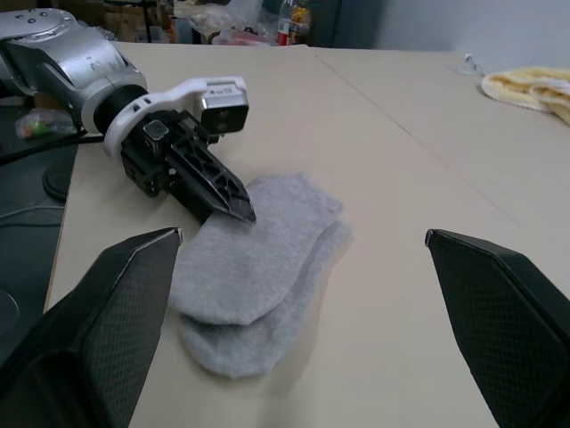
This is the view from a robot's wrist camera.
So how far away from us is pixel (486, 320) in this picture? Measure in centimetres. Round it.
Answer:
Roughly 7 cm
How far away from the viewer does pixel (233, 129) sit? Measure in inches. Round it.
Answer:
Roughly 11 in
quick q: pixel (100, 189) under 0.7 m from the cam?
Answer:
Yes
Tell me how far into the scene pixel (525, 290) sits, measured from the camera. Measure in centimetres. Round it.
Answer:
Roughly 6 cm
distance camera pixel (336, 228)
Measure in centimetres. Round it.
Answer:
Roughly 28 cm
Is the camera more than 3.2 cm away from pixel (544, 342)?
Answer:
Yes
